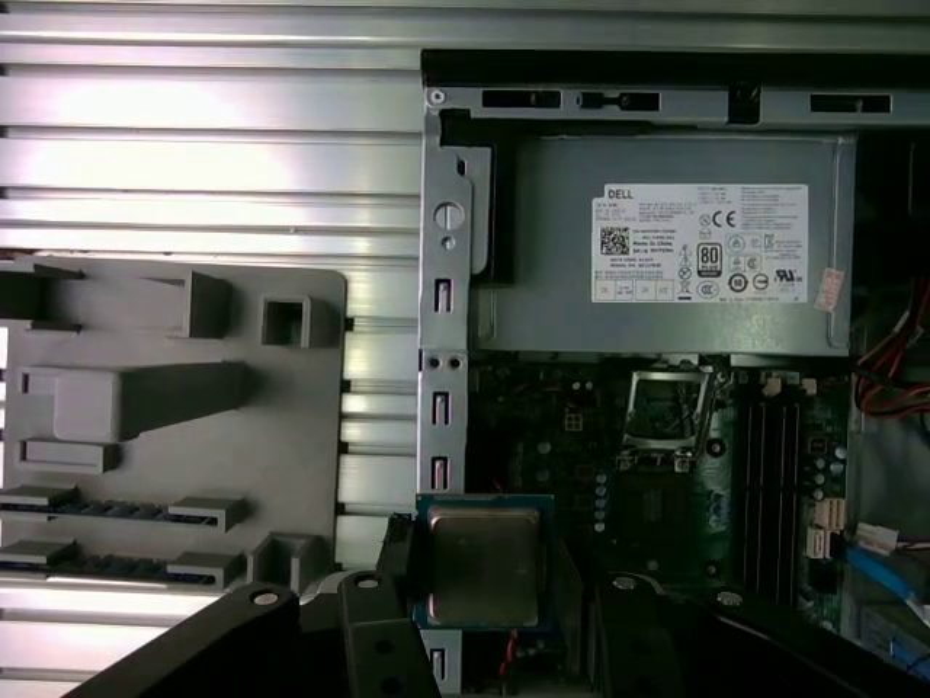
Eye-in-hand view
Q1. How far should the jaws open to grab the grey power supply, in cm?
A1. approx. 7.7 cm

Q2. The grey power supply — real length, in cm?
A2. approx. 12.2 cm

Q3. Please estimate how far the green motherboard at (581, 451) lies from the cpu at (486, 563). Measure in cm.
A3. approx. 20.6 cm

